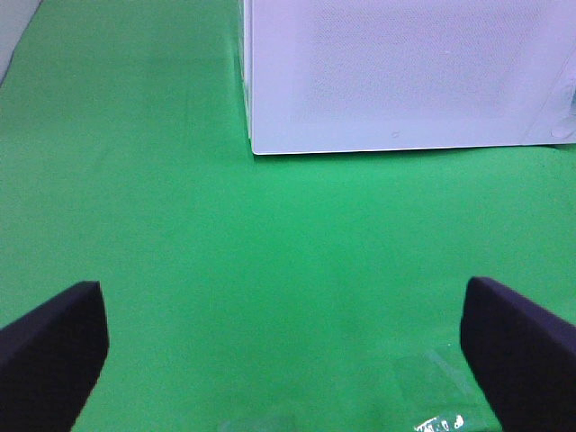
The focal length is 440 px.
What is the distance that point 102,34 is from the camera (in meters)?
0.710

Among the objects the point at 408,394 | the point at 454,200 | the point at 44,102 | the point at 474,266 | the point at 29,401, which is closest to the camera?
the point at 29,401

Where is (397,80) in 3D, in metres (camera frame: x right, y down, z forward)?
(0.115, -0.120, 0.462)

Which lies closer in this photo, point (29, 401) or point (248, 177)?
point (29, 401)

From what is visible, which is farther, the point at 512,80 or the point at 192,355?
the point at 512,80

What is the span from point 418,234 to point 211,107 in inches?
12.36

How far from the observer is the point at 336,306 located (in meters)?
0.408

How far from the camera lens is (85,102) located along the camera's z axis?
0.595 metres

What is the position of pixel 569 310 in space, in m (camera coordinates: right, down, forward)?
(0.261, 0.105, 0.414)

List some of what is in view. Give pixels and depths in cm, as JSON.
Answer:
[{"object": "microwave", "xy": [396, 73], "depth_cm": 45.6}]

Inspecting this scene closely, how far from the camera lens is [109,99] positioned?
1.972 ft

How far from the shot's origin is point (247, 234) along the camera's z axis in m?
0.458

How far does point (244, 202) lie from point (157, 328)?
16.1 cm

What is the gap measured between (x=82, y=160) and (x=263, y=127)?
0.219 metres

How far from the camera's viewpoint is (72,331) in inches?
4.01

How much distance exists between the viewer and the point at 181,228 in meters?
0.461

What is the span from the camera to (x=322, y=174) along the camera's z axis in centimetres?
51.9

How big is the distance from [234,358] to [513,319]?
309mm
